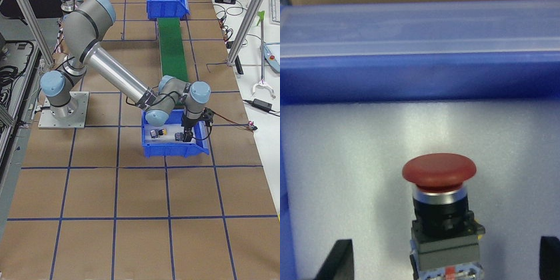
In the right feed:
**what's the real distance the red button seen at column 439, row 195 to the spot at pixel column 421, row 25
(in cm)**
It comes to 8.3 centimeters.

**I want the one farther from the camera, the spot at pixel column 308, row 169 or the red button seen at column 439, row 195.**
The spot at pixel column 308, row 169 is further.

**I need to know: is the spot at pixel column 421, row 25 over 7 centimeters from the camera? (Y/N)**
Y

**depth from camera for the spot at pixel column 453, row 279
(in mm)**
Depth: 166 millimeters.

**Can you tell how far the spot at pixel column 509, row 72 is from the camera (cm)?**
14.8 centimeters from the camera.

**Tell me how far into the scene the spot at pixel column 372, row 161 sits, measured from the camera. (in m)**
Maybe 0.184 meters.

